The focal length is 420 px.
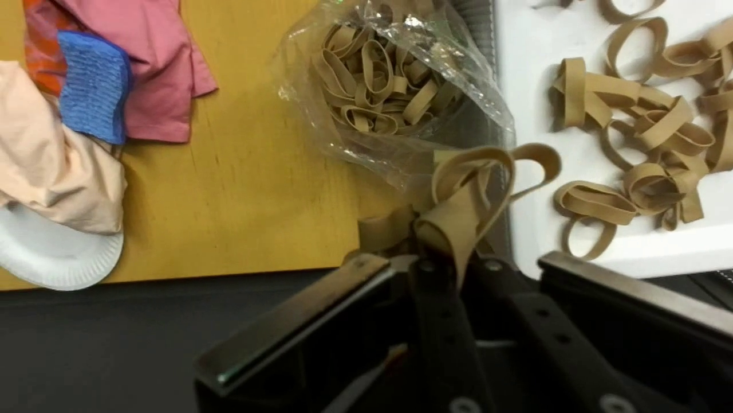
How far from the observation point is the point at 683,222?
353mm

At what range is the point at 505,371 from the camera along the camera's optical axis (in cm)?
9.0

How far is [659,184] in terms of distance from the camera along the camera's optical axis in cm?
33.1

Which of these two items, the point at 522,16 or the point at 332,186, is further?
the point at 332,186

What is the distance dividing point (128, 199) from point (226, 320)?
209mm

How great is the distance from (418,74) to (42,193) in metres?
0.44

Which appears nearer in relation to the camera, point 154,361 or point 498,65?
point 498,65

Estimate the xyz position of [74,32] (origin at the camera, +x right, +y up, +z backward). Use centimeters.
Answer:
(-28.3, 16.9, -40.9)

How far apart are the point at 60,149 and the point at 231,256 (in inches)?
9.13

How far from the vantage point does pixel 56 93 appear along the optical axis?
1.546ft

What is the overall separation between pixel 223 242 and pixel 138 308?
179 millimetres

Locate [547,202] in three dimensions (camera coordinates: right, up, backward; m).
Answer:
(0.154, 0.004, -0.357)

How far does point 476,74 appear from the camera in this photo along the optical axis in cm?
30.9

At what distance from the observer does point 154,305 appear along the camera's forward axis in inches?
24.31

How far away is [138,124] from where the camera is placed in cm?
48.8

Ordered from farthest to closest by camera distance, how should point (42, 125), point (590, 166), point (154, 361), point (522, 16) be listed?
point (154, 361) > point (42, 125) > point (590, 166) > point (522, 16)

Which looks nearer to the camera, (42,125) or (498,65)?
(498,65)

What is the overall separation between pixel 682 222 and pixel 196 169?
1.695 feet

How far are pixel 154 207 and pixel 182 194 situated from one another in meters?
0.04

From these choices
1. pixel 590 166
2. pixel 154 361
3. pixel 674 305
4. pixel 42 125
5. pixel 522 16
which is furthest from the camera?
pixel 154 361

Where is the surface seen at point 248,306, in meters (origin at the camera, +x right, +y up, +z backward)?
(-0.165, -0.140, -0.593)

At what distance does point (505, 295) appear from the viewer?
11.0 centimetres

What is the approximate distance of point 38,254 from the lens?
0.60m
